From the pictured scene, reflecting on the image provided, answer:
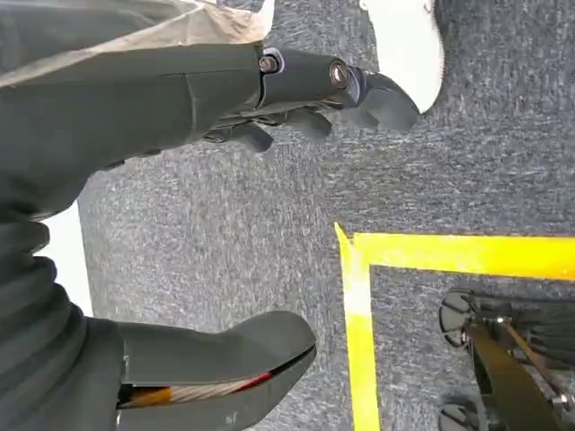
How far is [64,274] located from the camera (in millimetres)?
1686

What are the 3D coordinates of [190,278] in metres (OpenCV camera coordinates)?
(-0.305, 0.201, 1.247)

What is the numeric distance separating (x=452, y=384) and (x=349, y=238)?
35.4 cm

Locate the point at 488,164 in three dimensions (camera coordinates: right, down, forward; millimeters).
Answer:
(337, -85, 624)

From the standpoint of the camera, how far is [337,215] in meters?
0.847

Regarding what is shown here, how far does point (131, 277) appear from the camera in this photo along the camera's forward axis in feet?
4.836

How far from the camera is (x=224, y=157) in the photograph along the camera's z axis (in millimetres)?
1055

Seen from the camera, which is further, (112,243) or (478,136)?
(112,243)

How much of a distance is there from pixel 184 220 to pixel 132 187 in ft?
0.937

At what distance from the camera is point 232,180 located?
1.049 m

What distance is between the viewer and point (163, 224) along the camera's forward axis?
1.288 meters

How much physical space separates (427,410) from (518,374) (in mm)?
408

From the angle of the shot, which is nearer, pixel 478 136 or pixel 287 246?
pixel 478 136

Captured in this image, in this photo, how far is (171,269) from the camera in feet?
4.282

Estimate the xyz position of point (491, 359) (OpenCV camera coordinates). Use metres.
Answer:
(0.262, 0.185, 0.470)

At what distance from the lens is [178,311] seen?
4.344 ft

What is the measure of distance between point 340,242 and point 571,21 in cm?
55.4

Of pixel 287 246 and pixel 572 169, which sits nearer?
pixel 572 169

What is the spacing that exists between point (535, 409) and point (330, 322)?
56.6cm

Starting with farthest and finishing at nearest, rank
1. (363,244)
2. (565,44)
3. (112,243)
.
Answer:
(112,243) > (363,244) > (565,44)

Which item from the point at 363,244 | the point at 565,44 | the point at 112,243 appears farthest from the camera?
the point at 112,243

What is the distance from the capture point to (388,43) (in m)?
0.656

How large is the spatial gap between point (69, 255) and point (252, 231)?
1.063 metres
